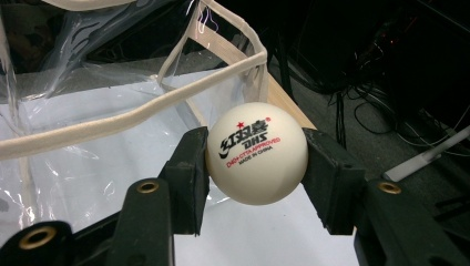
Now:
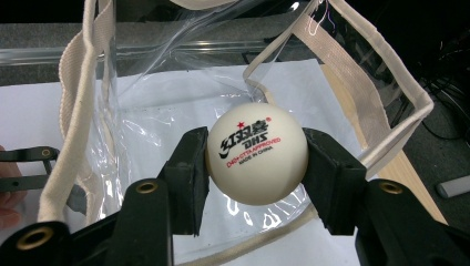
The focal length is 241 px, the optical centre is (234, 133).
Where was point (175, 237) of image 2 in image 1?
hidden
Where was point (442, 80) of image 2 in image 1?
[366, 85]
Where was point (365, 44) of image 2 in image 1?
[239, 33]
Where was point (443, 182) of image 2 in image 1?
[387, 170]
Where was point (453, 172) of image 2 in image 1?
[394, 160]
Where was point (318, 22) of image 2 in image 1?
[203, 23]
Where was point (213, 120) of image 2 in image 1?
[136, 126]
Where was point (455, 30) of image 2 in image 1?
[361, 43]
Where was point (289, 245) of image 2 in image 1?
[217, 223]
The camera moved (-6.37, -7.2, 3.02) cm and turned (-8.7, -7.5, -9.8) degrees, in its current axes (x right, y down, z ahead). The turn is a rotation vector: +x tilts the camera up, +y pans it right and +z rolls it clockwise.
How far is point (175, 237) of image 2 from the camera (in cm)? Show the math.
Same point in image 1: hidden, so can't triangulate
Estimated depth ≈ 27.7 cm
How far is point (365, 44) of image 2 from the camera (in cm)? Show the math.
Same point in image 1: (239, 33)
Lens distortion: small
Without the rotation = (239, 33) rotated by (8.7, 7.5, 9.8) degrees = (295, -10)
Parallax in x = 295 - 365 = -70 px
Pixels from centre = 295 - 234 = 61 px
Depth = (focal length * move right - pixels from centre * move ahead) / parallax = (241 * (-6.37) - 61 * 3.02) / (-70) = (-1535.17 - 184.22) / (-70) = -1719.39 / (-70) = 24.6 cm
